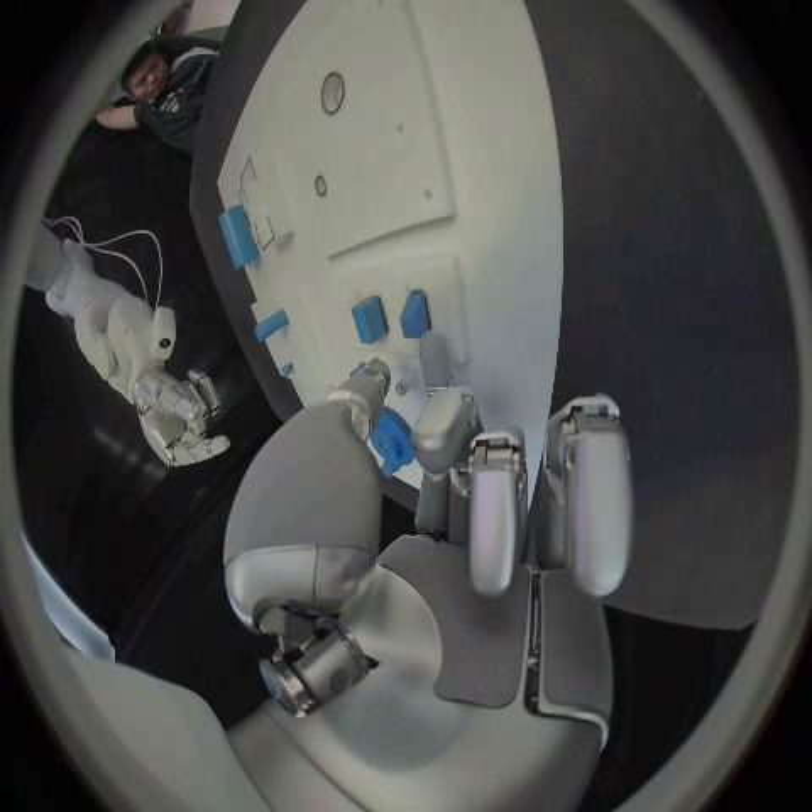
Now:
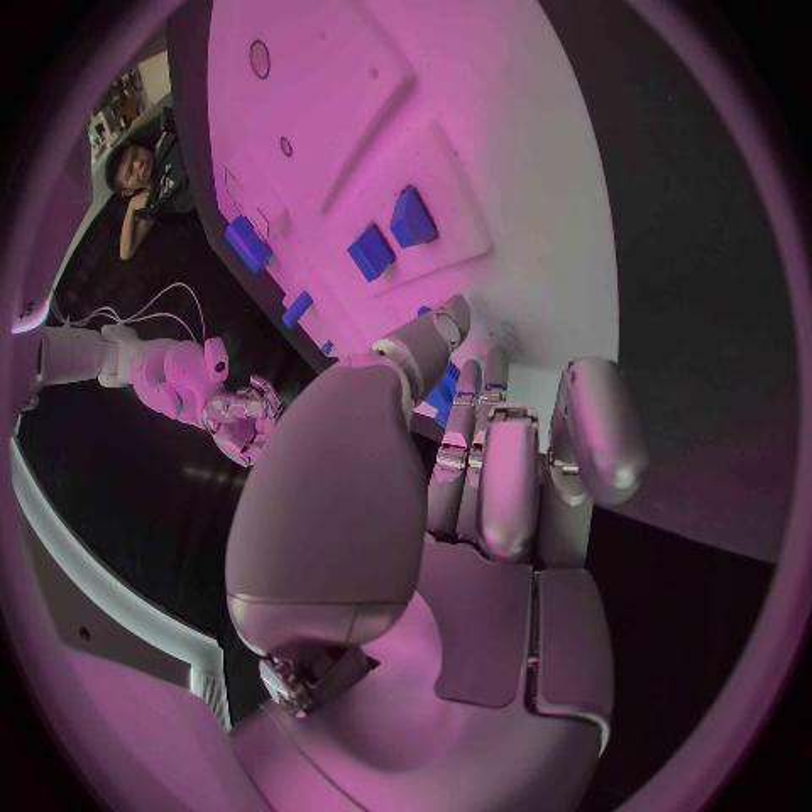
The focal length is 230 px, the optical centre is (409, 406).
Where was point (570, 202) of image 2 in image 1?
[532, 353]
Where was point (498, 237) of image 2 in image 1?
[474, 354]
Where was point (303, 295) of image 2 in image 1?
[280, 313]
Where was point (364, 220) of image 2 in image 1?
[370, 291]
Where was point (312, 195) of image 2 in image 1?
[327, 240]
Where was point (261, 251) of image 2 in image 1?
[249, 251]
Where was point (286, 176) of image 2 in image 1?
[308, 207]
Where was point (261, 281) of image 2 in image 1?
[236, 276]
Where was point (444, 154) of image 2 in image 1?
[456, 284]
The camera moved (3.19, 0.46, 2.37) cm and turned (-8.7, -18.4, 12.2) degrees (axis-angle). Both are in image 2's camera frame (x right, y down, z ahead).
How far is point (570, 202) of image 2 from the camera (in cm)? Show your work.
Match in image 1: (532, 353)
Lens distortion: too large to triangulate
Depth ≈ 6.0 cm
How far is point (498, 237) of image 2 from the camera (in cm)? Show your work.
Match in image 1: (474, 354)
Lens distortion: too large to triangulate
Depth ≈ 9.1 cm
